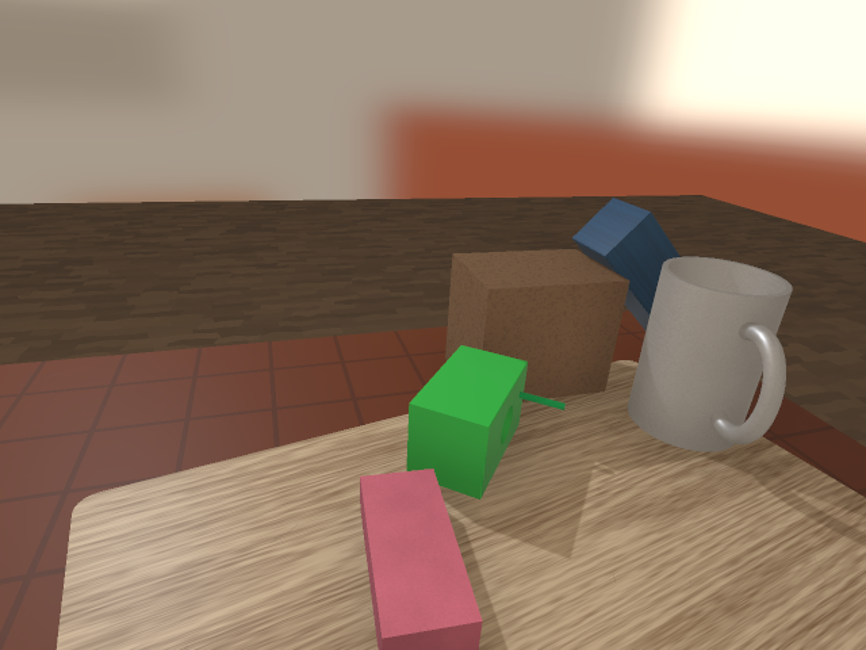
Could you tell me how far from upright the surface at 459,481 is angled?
around 0 degrees
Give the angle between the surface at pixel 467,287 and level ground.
around 90 degrees
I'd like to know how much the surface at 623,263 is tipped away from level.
around 89 degrees
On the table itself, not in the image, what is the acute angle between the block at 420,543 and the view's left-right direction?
around 78 degrees
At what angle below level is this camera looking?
around 25 degrees
